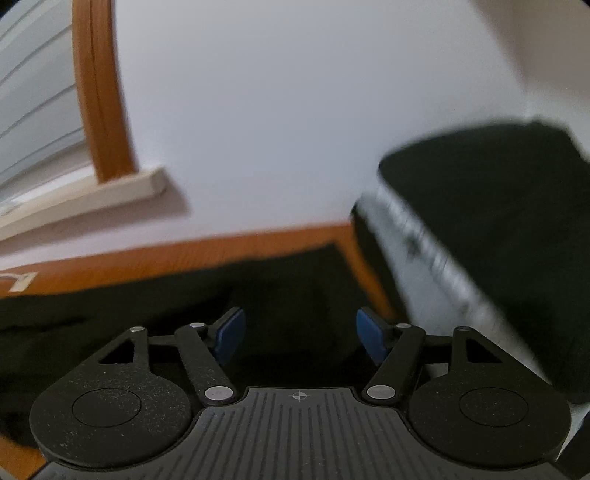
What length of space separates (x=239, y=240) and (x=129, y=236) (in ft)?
0.592

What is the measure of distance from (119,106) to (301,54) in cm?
23.7

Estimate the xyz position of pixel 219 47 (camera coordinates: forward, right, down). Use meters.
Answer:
(0.254, -0.098, -0.236)

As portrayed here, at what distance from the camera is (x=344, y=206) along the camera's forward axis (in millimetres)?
372

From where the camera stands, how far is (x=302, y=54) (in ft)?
0.887

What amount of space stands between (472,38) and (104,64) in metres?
0.504

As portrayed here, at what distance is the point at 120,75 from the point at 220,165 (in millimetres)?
190

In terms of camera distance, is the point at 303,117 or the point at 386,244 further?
the point at 303,117

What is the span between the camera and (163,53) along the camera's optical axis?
24.4 cm

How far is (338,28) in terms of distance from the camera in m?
0.255

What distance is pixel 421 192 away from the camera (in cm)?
23.6

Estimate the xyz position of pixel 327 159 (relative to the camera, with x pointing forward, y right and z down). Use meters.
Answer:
(0.339, 0.031, -0.112)

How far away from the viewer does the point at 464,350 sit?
0.232 feet

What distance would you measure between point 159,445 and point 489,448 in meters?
0.063

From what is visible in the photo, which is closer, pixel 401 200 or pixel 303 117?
pixel 401 200

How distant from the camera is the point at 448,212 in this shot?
19.9cm

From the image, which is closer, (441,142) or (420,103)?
(441,142)

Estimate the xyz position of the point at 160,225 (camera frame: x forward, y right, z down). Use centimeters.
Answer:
(35.4, -20.1, -3.2)

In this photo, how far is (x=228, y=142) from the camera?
0.315 m

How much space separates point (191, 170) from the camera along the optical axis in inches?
12.80

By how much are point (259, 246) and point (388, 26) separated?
327 mm
